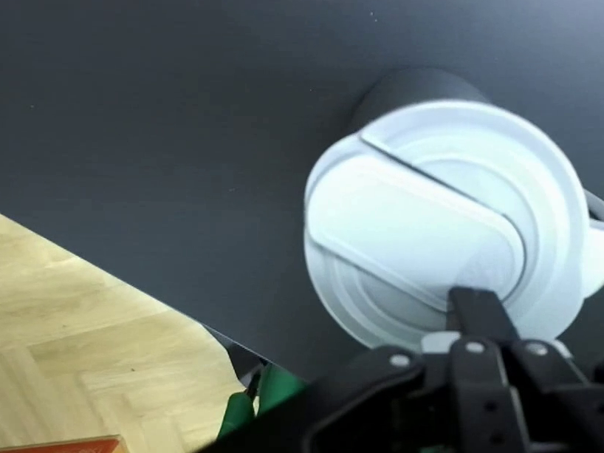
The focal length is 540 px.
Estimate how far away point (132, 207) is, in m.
0.415
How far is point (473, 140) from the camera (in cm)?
15.7
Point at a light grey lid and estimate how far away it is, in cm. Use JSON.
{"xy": [545, 181], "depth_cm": 16.0}
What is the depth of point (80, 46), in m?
0.373
